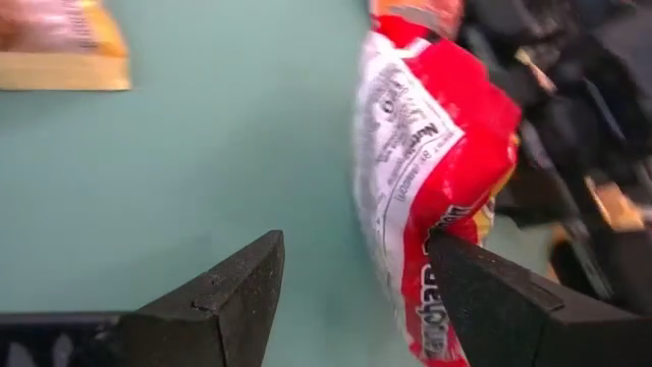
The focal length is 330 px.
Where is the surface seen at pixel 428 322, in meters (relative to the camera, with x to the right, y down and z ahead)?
(0.032, 0.044, 0.107)

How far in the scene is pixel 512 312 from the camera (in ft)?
0.217

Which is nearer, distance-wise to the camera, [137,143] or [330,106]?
[137,143]

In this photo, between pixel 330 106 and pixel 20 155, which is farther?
pixel 330 106

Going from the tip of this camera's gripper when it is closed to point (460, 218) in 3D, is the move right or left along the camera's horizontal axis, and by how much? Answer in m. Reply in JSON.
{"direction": "right", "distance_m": 0.029}

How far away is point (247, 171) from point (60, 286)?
81 mm

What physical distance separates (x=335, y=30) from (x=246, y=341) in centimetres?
22.6

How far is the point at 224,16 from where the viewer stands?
0.177m

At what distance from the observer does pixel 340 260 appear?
17.8 cm

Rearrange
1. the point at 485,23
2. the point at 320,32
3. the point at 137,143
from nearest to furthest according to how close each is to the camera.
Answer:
the point at 137,143
the point at 485,23
the point at 320,32

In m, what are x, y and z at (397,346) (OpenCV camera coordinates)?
(0.039, 0.090, 0.185)

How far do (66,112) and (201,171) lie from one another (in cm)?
5.1

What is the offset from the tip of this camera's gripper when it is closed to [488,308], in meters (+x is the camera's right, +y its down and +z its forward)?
(0.026, 0.009, -0.035)

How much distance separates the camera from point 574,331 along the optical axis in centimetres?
5.2

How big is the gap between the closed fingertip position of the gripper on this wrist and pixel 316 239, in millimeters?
65

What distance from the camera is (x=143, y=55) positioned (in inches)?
5.57

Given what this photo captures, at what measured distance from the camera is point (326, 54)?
0.739 feet

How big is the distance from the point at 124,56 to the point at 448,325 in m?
0.159

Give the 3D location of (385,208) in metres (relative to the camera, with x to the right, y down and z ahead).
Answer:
(0.018, 0.007, 0.105)

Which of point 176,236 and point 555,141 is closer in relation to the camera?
point 176,236

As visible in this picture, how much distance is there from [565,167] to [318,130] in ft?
0.433

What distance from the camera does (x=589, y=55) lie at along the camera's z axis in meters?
0.133

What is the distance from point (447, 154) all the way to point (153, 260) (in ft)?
0.354

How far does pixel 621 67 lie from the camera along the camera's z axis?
12.4cm

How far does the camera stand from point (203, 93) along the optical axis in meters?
0.155

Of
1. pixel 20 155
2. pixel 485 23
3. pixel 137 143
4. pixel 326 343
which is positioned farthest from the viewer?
pixel 485 23

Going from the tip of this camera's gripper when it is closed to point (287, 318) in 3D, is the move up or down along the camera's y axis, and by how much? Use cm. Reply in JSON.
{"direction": "down", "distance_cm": 4.0}
